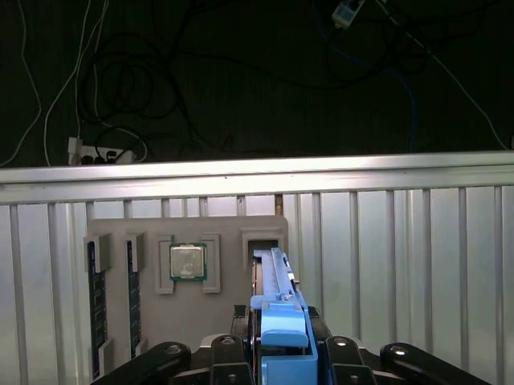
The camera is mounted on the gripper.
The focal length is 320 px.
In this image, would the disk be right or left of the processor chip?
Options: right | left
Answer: right
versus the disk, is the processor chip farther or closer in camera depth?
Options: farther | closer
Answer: farther
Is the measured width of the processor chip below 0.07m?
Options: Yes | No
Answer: Yes
